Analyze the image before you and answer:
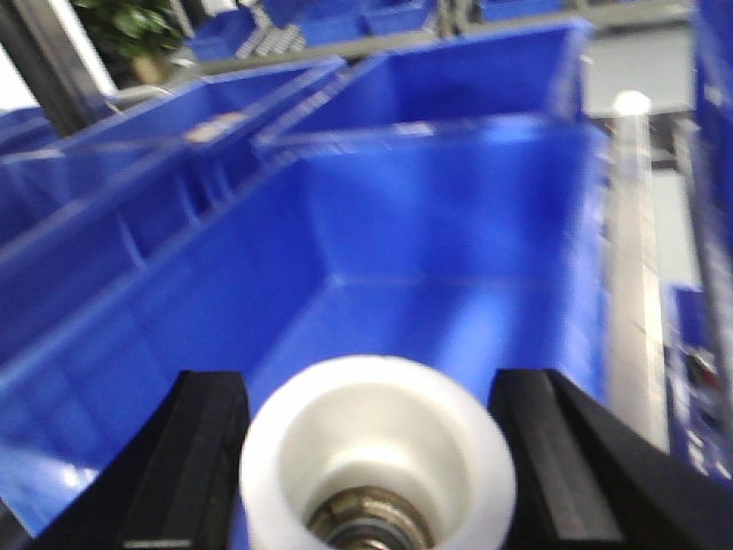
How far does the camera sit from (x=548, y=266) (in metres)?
0.56

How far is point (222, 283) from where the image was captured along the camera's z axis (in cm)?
48.6

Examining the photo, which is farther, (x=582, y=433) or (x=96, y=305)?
(x=96, y=305)

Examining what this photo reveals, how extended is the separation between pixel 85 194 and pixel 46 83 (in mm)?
315

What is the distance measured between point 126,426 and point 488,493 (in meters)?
0.37

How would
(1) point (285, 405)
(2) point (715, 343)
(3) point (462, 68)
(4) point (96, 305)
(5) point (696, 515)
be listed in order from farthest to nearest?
1. (3) point (462, 68)
2. (2) point (715, 343)
3. (4) point (96, 305)
4. (1) point (285, 405)
5. (5) point (696, 515)

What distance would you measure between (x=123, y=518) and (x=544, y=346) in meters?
0.48

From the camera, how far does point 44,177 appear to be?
778mm

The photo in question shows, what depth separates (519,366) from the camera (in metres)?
0.49

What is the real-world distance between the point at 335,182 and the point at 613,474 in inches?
21.00

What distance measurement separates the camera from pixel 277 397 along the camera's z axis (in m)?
0.11

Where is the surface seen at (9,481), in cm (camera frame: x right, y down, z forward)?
(-19.6, 12.4, 31.5)

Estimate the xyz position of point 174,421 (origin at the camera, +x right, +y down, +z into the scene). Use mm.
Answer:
(-31, 26, 91)

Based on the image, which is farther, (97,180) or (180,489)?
(97,180)

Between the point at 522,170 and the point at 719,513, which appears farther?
the point at 522,170

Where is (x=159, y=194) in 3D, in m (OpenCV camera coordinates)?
(-0.232, -0.071, 0.641)

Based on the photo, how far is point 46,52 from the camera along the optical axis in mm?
932

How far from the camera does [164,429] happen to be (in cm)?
8.9

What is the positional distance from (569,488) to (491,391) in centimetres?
3.3

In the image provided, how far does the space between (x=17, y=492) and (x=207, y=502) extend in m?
0.31

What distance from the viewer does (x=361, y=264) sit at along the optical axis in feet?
2.09

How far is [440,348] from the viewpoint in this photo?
1.712ft

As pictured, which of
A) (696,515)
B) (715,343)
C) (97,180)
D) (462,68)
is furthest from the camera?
(462,68)
